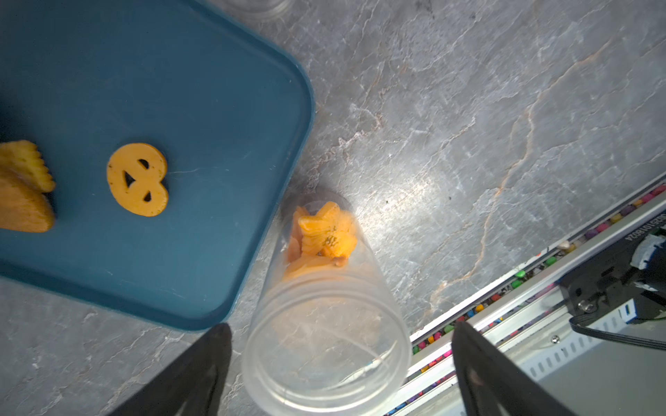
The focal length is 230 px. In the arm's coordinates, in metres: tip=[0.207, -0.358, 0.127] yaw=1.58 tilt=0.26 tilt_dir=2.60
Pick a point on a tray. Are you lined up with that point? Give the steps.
Tray: pixel (116, 72)
Going straight down, the gripper lands at: (318, 235)
Error right in the picture: about -0.127 m
Error up in the picture: about 0.114 m
Picture right, in the arm's axes = (cos(yaw), sin(yaw)) = (cos(1.58), sin(1.58)) = (-0.009, 1.000)
Picture up, in the arm's axes = (-sin(yaw), cos(yaw)) = (-1.000, -0.009)
Move = error right * picture right + error up * picture up = -0.127 * (-0.009, 1.000) + 0.114 * (-1.000, -0.009) = (-0.113, -0.128) m
Target = tip + move = (0.207, -0.358) + (-0.113, -0.128) = (0.094, -0.486) m
Distance to move = sqrt((-0.113)^2 + (-0.128)^2) = 0.171 m
Lined up (within 0.02 m)? 0.171 >= 0.02, so no
